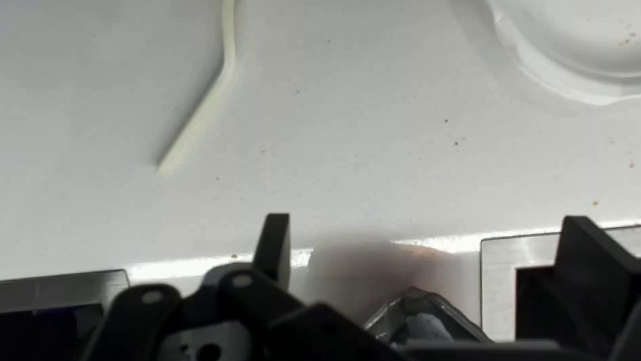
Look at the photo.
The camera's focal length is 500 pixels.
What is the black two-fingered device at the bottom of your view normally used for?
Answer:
It is a gripper, used for grasping and holding objects.
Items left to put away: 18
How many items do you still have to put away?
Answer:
I still have 18 items to put away.
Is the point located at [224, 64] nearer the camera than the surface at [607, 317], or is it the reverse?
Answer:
the surface at [607, 317]
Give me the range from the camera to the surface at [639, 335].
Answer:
8.9 cm
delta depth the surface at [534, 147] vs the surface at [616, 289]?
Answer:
10.5 cm
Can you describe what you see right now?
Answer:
I see a pale surface with small specks, a thin off-white bent strip at the upper left, part of a round white object at the upper right, and black gripper fingers along the bottom with metal-edged dark items and a crinkled shiny object near them.
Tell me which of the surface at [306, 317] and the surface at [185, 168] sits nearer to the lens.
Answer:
the surface at [306, 317]
